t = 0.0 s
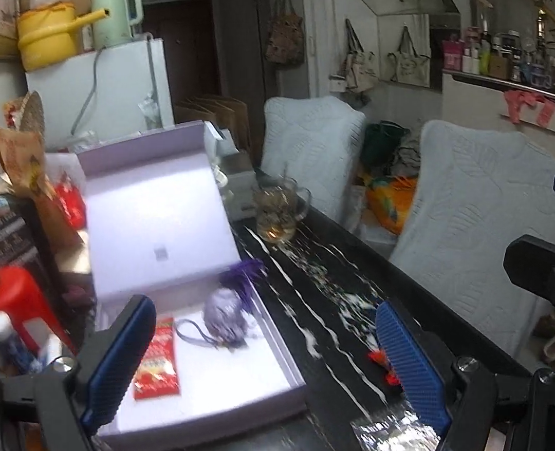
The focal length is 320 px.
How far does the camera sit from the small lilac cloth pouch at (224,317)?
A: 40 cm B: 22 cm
A
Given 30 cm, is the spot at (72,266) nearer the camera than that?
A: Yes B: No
B
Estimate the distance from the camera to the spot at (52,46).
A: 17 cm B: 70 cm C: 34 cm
B
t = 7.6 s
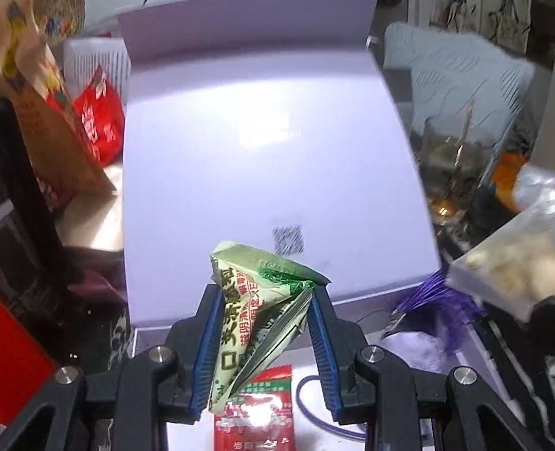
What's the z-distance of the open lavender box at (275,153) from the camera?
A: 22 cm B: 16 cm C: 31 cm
A
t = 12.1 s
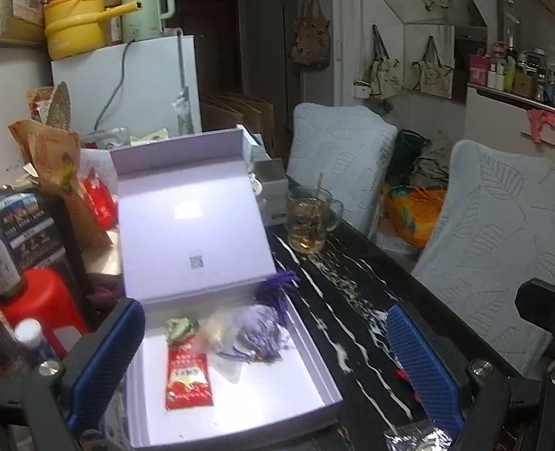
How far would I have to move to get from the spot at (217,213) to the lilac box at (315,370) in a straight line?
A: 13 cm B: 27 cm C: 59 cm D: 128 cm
B
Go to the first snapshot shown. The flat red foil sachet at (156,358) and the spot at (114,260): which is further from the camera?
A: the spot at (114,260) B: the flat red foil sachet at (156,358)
A
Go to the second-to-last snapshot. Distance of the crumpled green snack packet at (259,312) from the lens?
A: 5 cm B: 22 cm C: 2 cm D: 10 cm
D
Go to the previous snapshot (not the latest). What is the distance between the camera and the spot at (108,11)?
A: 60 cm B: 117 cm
A
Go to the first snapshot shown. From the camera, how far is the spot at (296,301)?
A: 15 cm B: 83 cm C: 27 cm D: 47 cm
D
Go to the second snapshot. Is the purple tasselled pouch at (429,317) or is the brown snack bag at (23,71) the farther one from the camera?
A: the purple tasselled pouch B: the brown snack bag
A
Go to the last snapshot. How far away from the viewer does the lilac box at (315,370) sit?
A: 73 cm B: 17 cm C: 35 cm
C
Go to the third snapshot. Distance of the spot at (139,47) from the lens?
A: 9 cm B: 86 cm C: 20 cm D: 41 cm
B
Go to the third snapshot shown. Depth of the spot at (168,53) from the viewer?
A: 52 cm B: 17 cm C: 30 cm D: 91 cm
D
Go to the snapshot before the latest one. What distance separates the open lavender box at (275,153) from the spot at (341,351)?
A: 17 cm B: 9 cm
A
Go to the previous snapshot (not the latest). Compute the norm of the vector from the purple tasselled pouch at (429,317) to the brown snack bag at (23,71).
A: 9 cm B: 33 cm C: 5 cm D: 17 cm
B
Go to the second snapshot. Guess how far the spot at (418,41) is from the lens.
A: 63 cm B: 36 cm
A
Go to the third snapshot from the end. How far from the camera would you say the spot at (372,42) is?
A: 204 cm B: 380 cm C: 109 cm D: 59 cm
A
